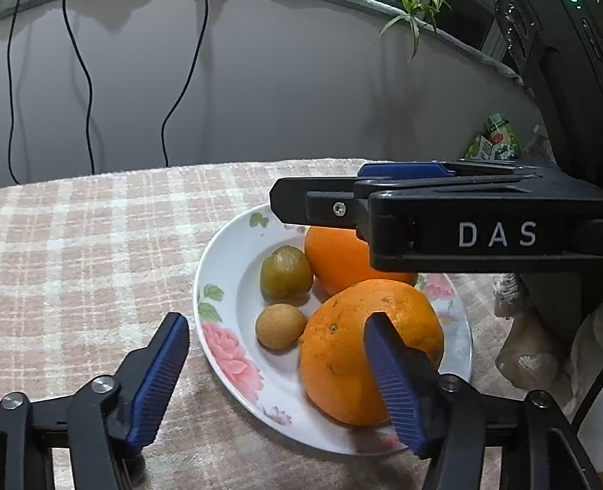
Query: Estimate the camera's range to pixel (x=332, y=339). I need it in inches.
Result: 5.5 inches
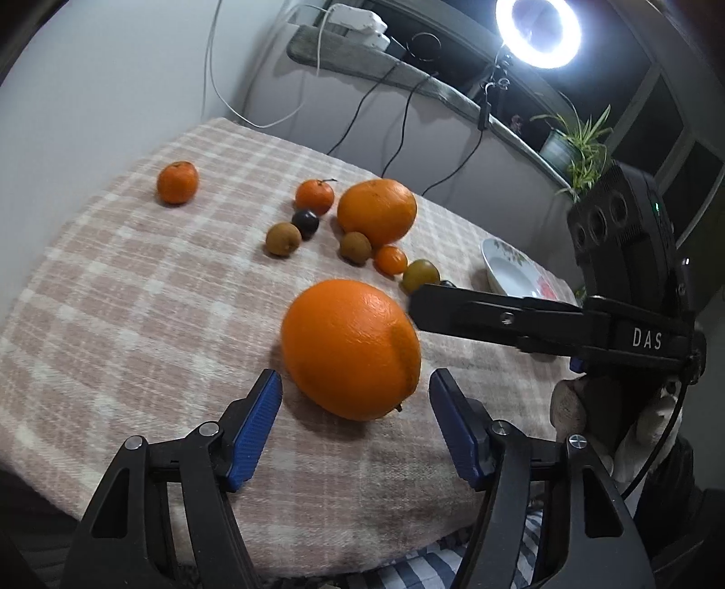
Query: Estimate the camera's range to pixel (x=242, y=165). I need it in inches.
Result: 10.4 inches
